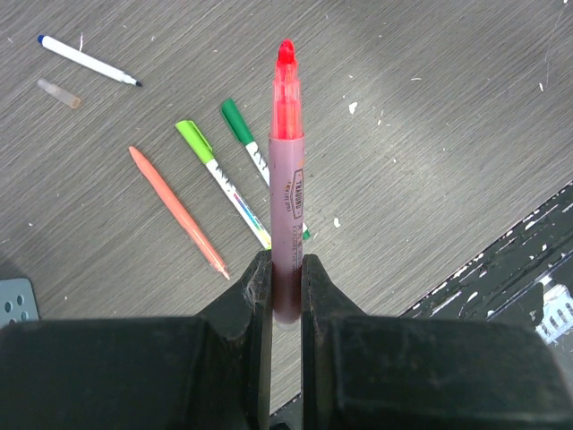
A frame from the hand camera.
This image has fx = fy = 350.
how far away is the red marker at pixel (286, 161) from the camera in this shot
Use centimeters. Reply in plain English.
Answer:
About 10.4 centimeters.
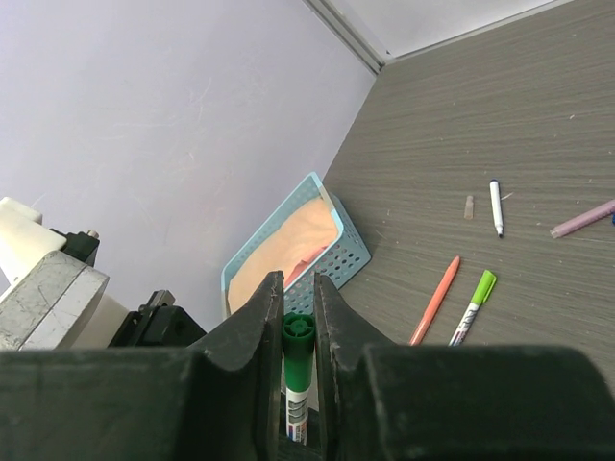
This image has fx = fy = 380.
how far away is pixel (347, 103) from the camera in this shot
Use centimeters. Reply in plain English.
Answer:
About 90.3 centimeters.
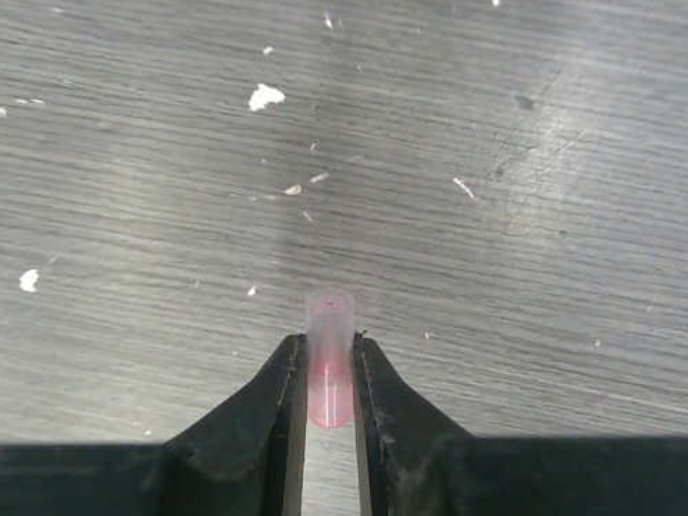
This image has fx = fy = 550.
how far away is pixel (509, 417) from the camera in this shot
Use centimeters. Reply in plain English.
Answer:
About 19.4 centimeters.
